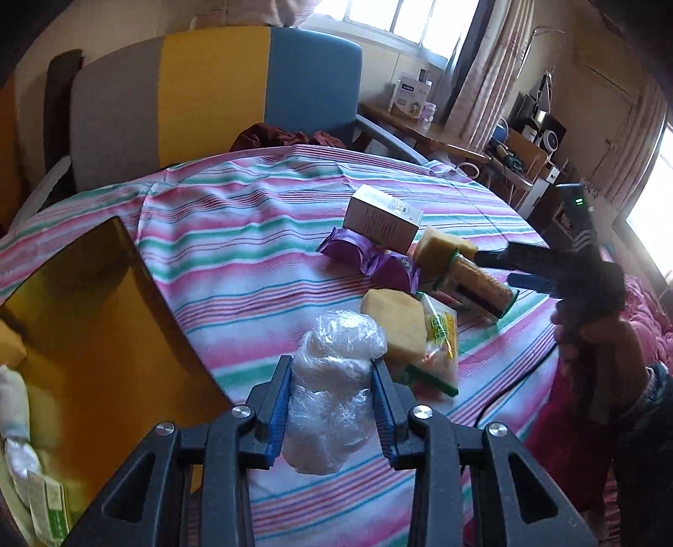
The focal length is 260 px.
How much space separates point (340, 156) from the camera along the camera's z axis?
19.02 inches

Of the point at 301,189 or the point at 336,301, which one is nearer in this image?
the point at 336,301

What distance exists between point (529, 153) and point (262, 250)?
7.408ft

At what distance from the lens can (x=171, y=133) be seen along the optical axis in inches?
24.27

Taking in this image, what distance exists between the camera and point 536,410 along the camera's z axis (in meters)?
0.215

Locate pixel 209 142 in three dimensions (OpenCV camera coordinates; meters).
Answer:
(-0.416, -0.515, 0.705)

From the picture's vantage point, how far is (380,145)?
1.225 meters

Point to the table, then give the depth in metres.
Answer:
(236,236), 0.288 metres

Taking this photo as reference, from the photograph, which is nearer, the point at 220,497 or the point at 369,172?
the point at 220,497

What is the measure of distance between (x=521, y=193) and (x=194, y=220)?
2282mm

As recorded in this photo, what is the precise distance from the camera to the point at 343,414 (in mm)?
94

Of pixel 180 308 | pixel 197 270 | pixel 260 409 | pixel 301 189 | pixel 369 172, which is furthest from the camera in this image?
pixel 369 172

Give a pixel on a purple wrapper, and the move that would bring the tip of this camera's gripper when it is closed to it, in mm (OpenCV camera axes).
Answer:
[370,259], offset (46, -73, 159)

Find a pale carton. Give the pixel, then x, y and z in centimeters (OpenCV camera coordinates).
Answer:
(381, 221), at (6.6, -9.3, 32.3)

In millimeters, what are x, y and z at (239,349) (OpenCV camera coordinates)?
(-77, 48, 203)

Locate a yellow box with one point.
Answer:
(97,303)

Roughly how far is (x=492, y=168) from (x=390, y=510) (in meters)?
1.962

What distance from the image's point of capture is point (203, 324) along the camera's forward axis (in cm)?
20.8

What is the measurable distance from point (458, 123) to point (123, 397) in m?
1.824

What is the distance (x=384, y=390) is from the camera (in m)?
0.086

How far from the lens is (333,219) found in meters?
0.356
